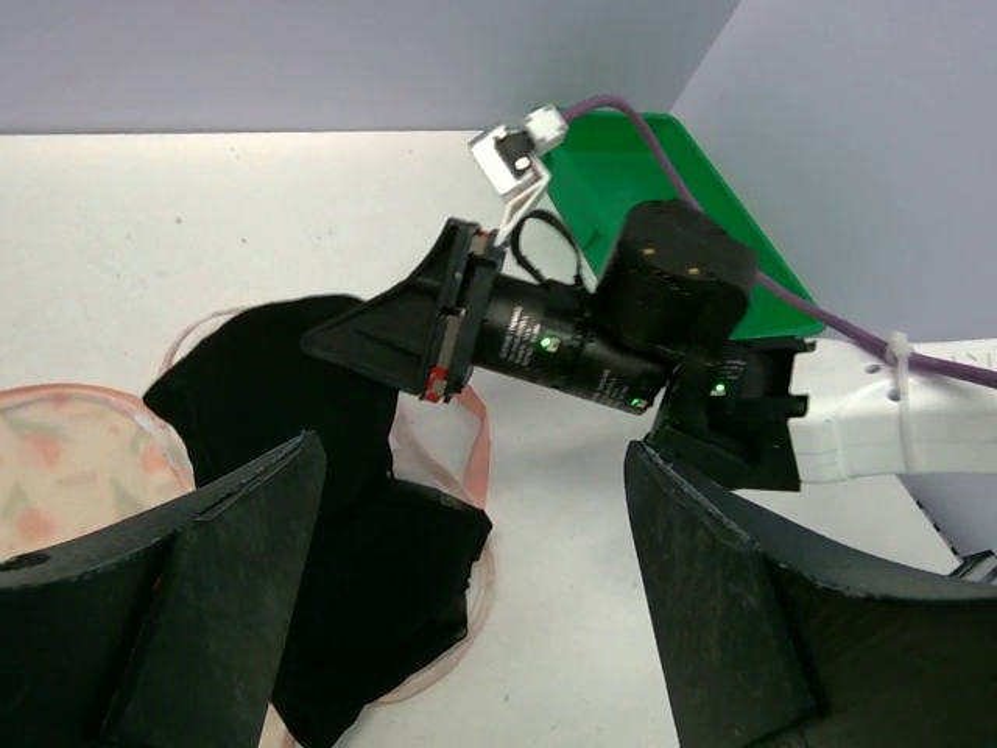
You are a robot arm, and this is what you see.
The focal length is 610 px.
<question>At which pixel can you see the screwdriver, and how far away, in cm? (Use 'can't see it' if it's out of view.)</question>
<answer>can't see it</answer>
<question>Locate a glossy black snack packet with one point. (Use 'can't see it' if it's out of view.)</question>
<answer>can't see it</answer>
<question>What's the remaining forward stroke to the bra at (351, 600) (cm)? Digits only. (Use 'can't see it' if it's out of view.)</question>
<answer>6.0</answer>
